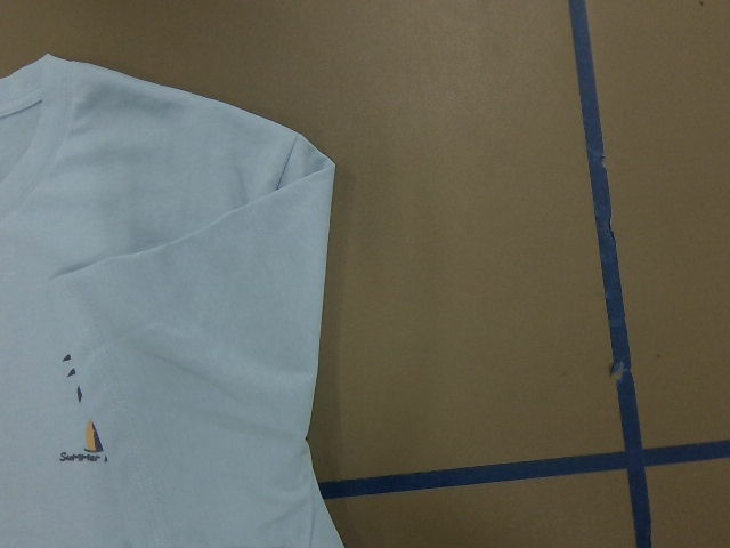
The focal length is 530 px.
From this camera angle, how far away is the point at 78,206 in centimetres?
31.7

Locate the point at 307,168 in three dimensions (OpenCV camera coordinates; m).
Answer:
(-0.035, -0.061, 0.311)

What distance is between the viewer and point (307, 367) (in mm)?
302

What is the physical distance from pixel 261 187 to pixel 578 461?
0.242 m

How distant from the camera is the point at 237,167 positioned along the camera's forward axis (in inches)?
12.36

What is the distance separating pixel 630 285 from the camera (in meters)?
0.307

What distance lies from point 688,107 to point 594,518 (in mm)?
246

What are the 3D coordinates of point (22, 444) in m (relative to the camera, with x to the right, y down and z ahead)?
(-0.200, 0.100, 0.305)

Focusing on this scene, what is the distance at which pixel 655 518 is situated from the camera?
29.7cm

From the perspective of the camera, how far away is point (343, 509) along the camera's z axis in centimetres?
30.2

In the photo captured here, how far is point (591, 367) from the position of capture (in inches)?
11.96

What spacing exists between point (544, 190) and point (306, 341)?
16.6cm

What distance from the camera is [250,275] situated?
306 mm

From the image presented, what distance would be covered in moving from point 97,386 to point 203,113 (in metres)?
0.172

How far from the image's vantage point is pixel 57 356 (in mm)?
308

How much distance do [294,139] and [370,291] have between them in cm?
10.0

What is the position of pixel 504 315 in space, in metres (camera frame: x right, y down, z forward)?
(0.081, 0.025, 0.307)

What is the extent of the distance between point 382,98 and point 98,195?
181 mm
